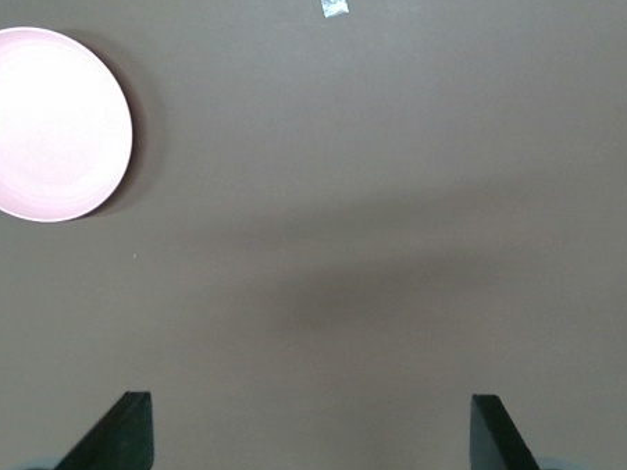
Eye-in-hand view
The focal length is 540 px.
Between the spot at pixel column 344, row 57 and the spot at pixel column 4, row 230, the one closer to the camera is the spot at pixel column 344, row 57.
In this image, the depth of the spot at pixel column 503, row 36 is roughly 515 millimeters.
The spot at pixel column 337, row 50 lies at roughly 534 millimeters from the camera.
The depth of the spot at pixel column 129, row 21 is 544 millimeters.
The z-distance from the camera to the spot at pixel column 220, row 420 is 658 millimeters.
